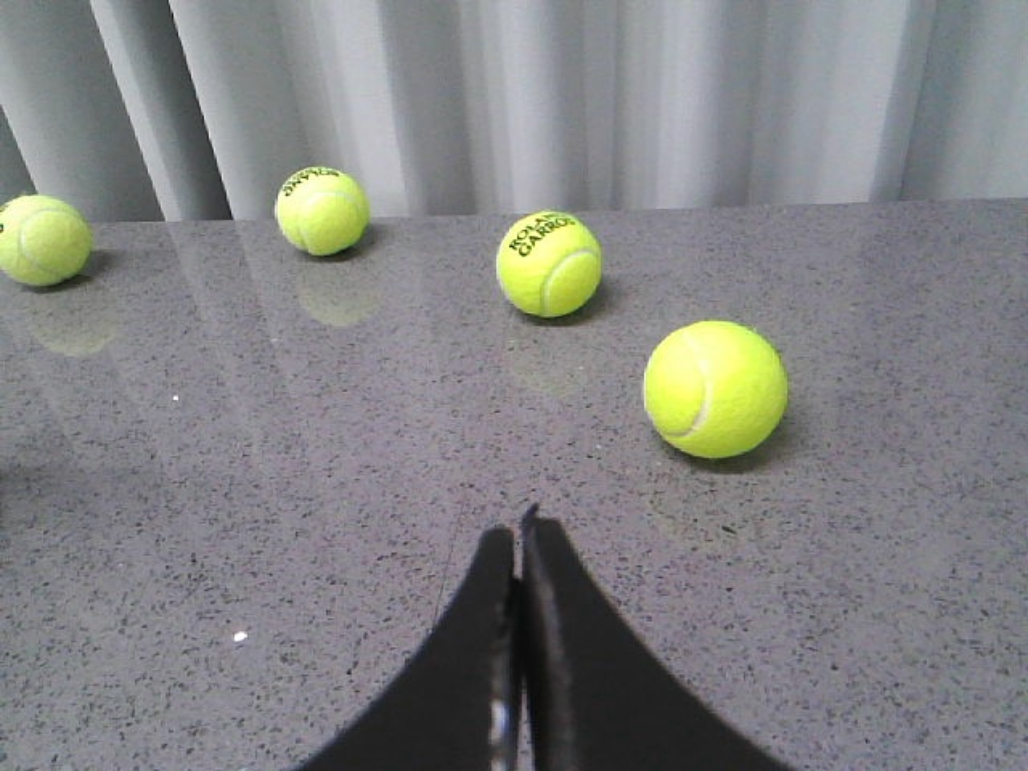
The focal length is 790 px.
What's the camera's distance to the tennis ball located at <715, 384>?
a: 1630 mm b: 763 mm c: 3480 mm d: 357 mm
d
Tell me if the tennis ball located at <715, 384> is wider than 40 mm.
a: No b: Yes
b
